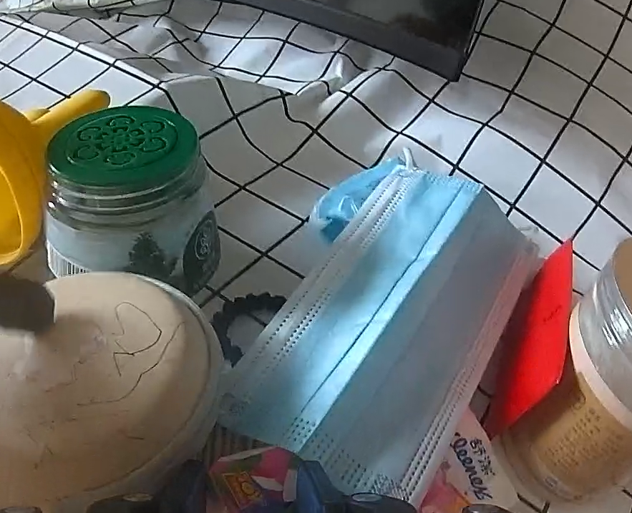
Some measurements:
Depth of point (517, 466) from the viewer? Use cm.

~21.2 cm

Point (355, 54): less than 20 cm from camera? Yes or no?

no

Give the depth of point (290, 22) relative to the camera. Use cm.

~41.9 cm

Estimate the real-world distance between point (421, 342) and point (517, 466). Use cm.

~7.9 cm

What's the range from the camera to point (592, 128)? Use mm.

~329 mm

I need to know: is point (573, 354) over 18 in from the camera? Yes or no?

no

